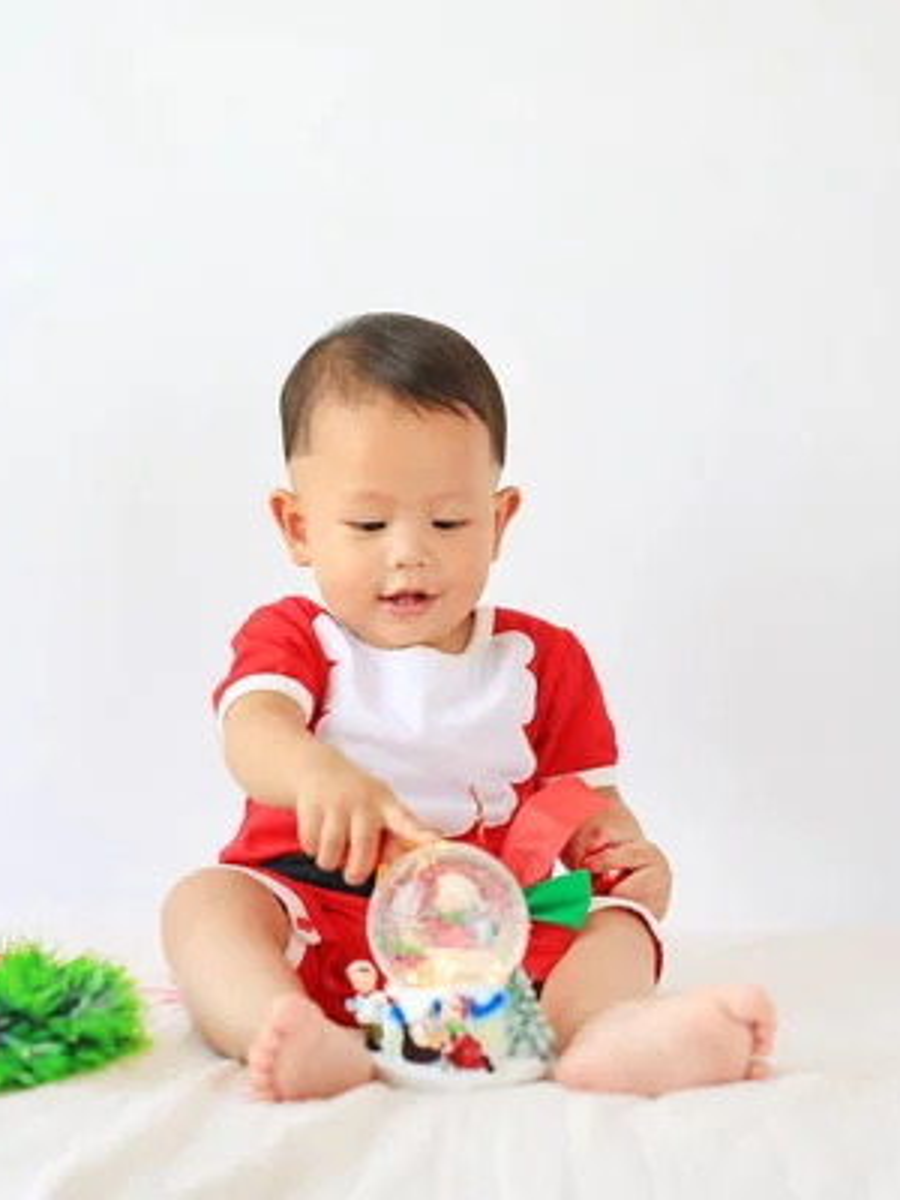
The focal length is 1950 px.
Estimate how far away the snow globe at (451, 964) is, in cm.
107.7
